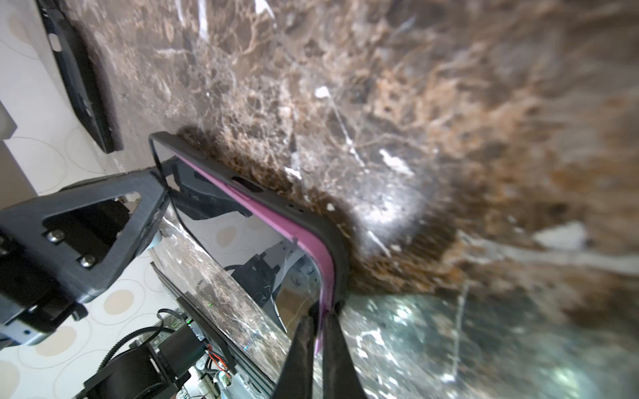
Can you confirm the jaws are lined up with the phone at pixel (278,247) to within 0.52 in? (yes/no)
no
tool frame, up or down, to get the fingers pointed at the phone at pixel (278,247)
up
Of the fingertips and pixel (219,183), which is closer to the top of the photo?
pixel (219,183)
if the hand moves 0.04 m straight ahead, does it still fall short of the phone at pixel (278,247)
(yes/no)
no
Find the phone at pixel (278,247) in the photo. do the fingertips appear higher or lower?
lower
